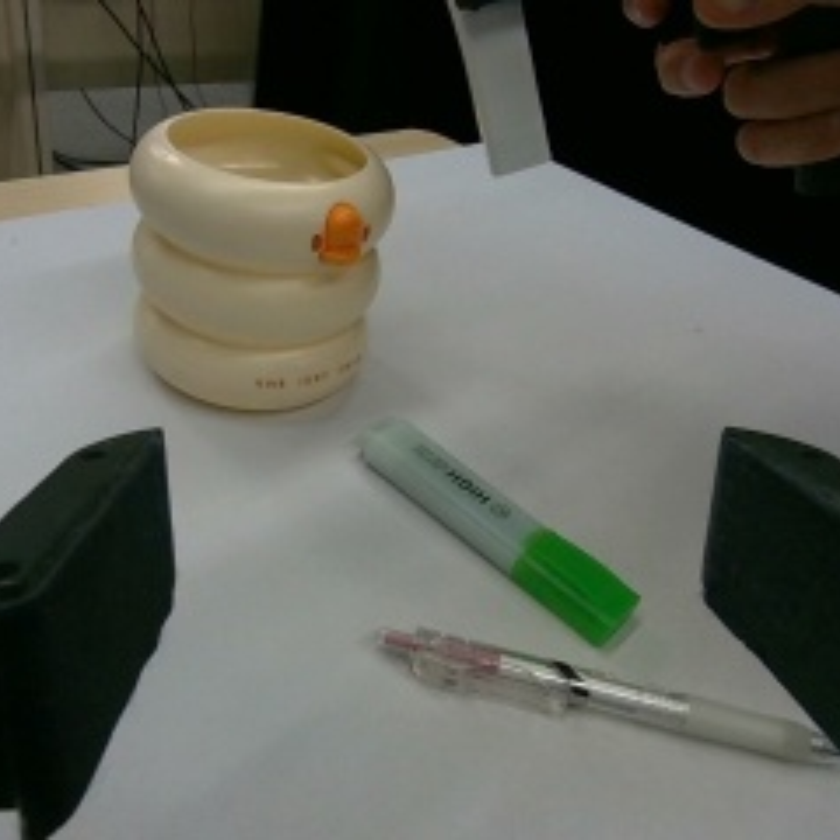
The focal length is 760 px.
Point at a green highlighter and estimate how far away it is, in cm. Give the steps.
Location: (554, 568)
Edge pixels: (374, 425), (623, 624)
Size in pixels = √((623 - 374)² + (624 - 425)²) = 319 px
Actual size ≈ 11.8 cm
Distance = focal length · actual size / size in pixels = 760 · 11.8 / 319 = 28.1 cm
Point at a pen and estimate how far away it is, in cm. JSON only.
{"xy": [467, 666], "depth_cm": 23.3}
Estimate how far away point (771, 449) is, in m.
0.086
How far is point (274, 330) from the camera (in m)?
0.289
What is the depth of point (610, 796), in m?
0.215
